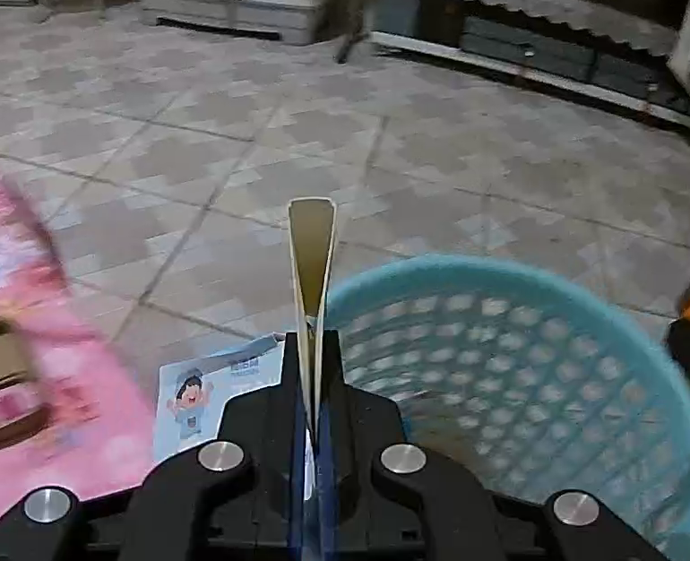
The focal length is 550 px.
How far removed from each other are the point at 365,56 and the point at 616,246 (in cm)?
116.3

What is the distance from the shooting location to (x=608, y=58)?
176.0cm

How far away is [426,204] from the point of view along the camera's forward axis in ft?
4.123

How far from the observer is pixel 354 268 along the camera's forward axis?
1.067 m

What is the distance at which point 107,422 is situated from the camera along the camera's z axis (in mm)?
252

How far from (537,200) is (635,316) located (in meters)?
0.413

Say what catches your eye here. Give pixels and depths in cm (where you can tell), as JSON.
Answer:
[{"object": "thin paper packet", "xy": [311, 254]}, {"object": "basket", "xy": [526, 406], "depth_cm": 38.2}]

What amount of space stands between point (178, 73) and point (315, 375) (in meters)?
1.743

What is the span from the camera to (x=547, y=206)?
4.355 feet

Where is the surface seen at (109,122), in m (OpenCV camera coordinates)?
(-0.633, -0.416, 1.353)

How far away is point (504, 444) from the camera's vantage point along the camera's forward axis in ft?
1.339

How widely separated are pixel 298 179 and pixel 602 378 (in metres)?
1.020

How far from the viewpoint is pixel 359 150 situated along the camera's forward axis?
1.395 m

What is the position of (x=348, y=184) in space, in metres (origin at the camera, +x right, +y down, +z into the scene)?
(0.008, -0.223, 1.277)

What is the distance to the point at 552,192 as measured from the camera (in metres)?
1.378

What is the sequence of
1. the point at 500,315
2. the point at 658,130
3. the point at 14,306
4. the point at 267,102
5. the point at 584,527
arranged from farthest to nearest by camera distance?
the point at 658,130
the point at 267,102
the point at 500,315
the point at 14,306
the point at 584,527

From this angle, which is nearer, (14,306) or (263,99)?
(14,306)

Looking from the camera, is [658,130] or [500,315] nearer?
[500,315]
